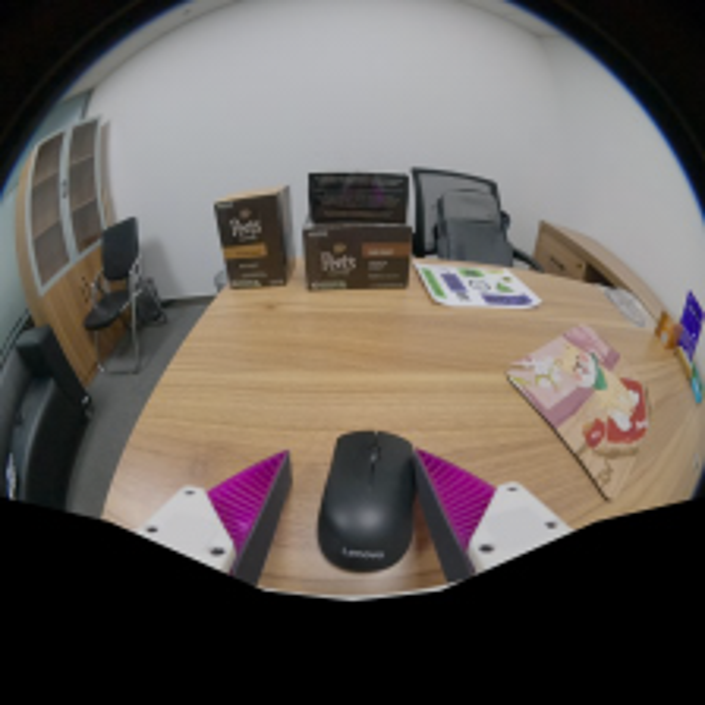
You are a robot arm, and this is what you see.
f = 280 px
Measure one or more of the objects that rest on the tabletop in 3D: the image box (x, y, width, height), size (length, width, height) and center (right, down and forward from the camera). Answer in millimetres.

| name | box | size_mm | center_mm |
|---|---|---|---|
| black computer mouse | [318, 431, 97, 142] | [97, 57, 37] | [10, 95, 158] |

